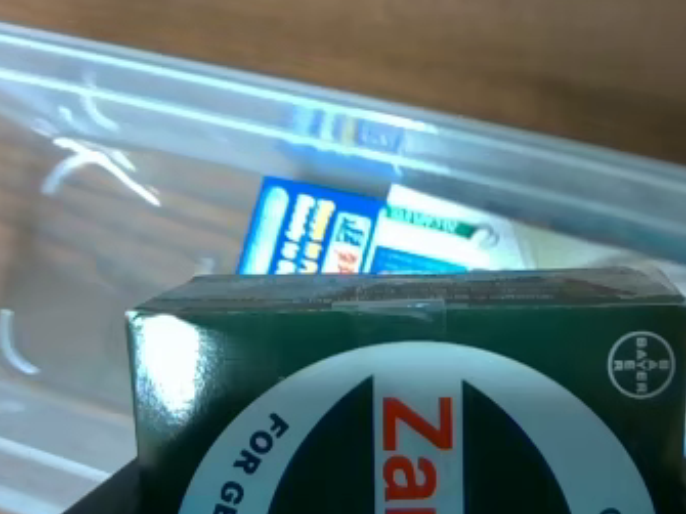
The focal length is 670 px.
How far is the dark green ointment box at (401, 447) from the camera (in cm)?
7.4
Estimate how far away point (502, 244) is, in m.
0.209
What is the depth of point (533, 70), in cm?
28.2
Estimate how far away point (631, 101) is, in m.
0.276
